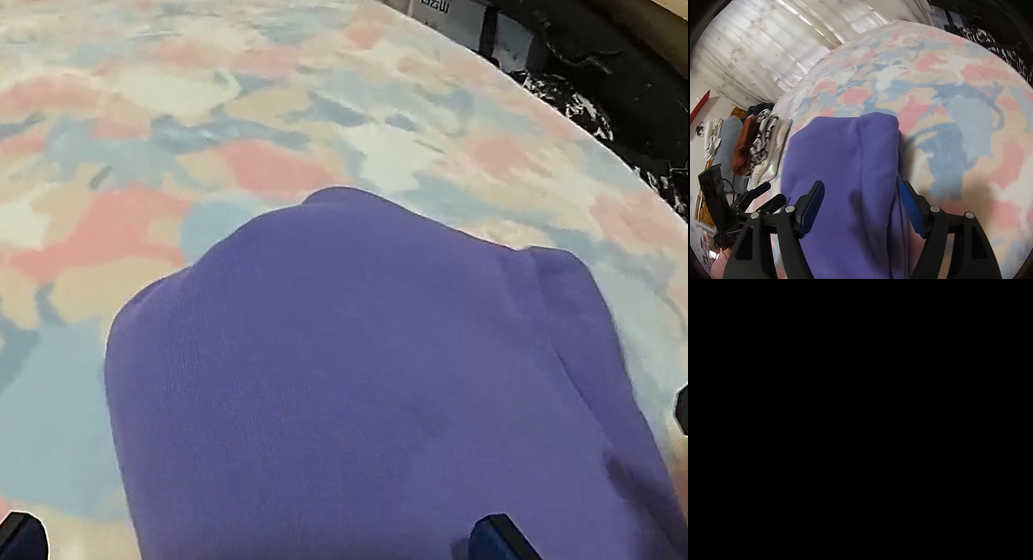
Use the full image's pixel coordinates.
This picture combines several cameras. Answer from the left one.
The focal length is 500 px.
Query: Give me the range from the camera to the spot at (109, 295). [cm]
Result: 26.8 cm
Query: Depth reading at the spot at (588, 243)? [cm]
Result: 39.9 cm
Query: How far is the bed near (59, 249) from the spot at (173, 294)? [cm]
Result: 17.5 cm
Query: How far away from the viewer does the bed near (59, 249) sit? [cm]
Result: 28.7 cm
Query: Could you estimate how far the spot at (56, 322) is from the camera? [cm]
Result: 24.6 cm
Query: Let me know the depth of the spot at (645, 335). [cm]
Result: 33.4 cm
Query: What depth does the camera see the spot at (460, 159) at? [cm]
Result: 44.9 cm
Query: How far off is the spot at (70, 488) from whoever took this picture? [cm]
Result: 18.4 cm
